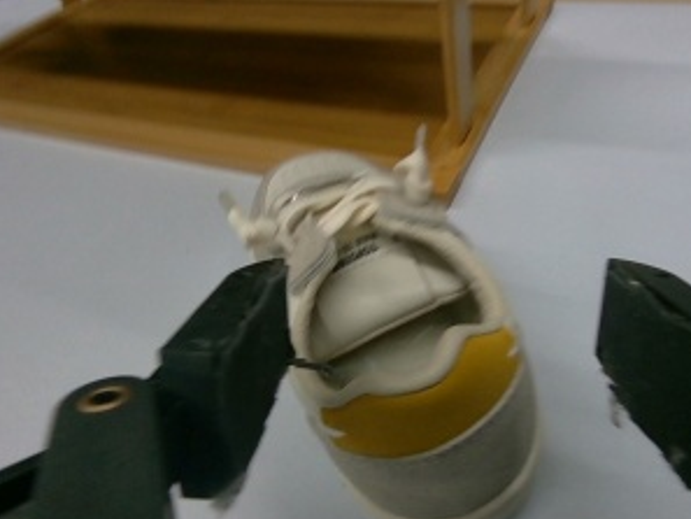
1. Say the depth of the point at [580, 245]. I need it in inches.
I'd estimate 7.8 in.
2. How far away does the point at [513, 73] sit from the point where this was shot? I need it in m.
Estimated at 0.288 m.
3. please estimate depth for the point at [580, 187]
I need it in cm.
The camera is 22.1 cm from the point at [580, 187].
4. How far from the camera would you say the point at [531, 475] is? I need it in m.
Its depth is about 0.141 m.
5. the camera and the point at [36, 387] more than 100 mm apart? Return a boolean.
true
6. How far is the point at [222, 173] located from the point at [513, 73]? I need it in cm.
They're about 17.7 cm apart.
